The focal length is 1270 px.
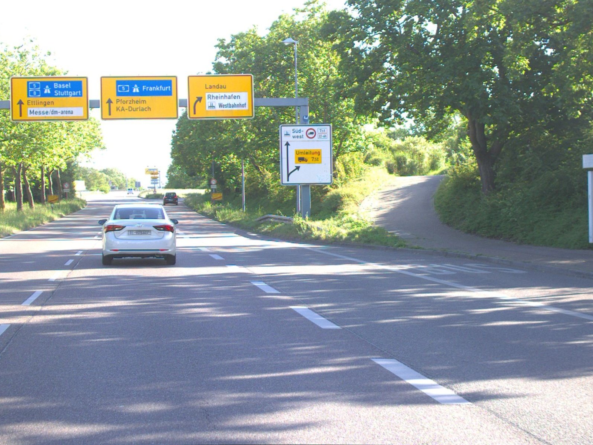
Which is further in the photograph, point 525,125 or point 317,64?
point 317,64

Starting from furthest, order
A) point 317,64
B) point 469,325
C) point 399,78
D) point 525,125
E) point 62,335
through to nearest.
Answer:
point 317,64 → point 399,78 → point 525,125 → point 469,325 → point 62,335

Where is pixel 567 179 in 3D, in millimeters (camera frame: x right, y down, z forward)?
(7989, -1260, 37512)

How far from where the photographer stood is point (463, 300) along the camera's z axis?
19448 mm

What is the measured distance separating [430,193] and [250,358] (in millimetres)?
42422

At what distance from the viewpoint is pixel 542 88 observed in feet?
127

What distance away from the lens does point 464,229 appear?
43.5 metres

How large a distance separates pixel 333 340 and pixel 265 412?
4942 millimetres

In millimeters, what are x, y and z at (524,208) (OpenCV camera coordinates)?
(6974, -432, 38923)

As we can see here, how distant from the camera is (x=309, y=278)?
24.5 meters

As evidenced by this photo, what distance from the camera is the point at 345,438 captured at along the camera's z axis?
314 inches

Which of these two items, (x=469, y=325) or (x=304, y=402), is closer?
(x=304, y=402)

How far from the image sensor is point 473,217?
4508 centimetres

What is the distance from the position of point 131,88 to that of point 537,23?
91.2ft

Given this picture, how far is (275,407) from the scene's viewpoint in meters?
9.28

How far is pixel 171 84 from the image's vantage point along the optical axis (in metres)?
57.2

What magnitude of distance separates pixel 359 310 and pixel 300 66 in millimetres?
48944

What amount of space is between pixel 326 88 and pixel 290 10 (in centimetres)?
1387

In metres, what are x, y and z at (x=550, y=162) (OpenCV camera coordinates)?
(7.59, -1.78, 38.06)

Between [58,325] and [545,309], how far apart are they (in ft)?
22.6

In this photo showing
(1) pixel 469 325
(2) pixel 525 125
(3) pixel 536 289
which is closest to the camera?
(1) pixel 469 325

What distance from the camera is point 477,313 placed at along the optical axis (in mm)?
17223
